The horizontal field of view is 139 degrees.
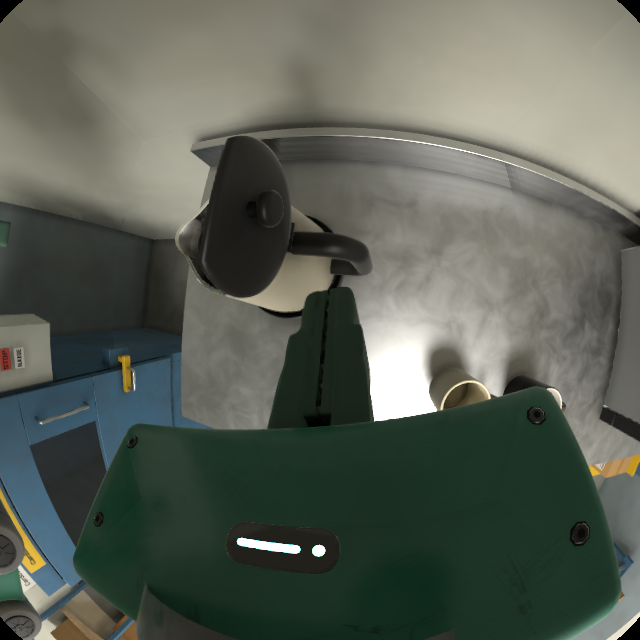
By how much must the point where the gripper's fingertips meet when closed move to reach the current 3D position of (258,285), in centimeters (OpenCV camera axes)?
(-5.3, -0.9, 4.3)

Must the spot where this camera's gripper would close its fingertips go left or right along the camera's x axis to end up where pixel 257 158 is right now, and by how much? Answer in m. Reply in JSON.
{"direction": "left", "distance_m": 0.050}

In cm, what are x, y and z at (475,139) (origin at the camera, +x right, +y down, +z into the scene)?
(25.5, -29.6, 30.7)

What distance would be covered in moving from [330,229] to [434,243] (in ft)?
0.58

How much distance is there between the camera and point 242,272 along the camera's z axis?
0.541 ft

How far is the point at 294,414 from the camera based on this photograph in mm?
67

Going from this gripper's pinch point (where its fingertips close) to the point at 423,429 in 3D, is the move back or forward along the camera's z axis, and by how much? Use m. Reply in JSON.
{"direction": "back", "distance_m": 0.103}

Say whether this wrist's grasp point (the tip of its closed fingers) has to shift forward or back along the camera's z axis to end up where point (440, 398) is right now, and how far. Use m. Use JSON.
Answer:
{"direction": "forward", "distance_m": 0.187}

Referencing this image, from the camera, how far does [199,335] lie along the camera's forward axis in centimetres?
49.8

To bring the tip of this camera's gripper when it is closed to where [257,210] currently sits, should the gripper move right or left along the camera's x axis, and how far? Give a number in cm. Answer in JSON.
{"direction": "left", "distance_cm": 4.5}

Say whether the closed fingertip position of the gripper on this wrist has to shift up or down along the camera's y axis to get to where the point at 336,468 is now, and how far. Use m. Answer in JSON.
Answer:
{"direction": "down", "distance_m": 0.042}

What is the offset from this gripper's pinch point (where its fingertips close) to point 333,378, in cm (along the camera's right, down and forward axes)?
(-0.4, 3.4, -7.0)

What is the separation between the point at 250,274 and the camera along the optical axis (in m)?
0.17

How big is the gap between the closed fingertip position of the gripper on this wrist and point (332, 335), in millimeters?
56

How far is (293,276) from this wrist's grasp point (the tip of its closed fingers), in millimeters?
142

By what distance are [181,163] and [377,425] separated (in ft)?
2.34

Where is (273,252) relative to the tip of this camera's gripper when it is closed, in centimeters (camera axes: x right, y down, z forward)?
(-4.3, -3.5, 5.0)

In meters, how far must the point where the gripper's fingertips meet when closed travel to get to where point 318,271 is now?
0.20

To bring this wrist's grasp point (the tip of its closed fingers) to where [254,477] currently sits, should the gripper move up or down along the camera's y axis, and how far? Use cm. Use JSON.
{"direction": "down", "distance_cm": 4.6}

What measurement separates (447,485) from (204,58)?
1.435 feet
